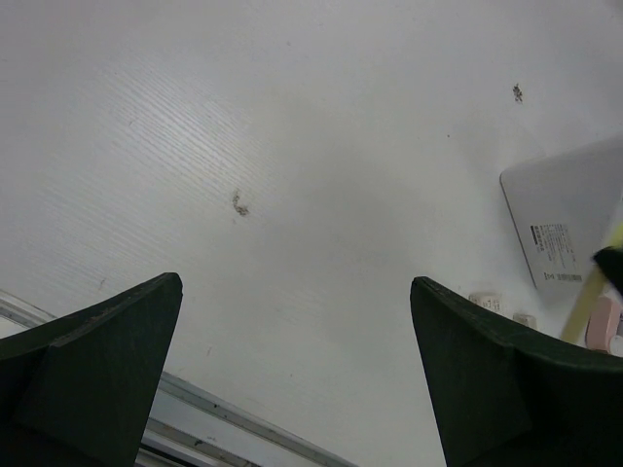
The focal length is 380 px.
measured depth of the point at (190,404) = 29 centimeters
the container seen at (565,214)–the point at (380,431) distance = 27 centimeters
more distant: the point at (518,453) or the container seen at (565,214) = The container seen at (565,214)
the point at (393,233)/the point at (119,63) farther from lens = The point at (393,233)
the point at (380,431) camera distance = 34 centimeters
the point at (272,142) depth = 33 centimeters
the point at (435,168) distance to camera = 39 centimeters
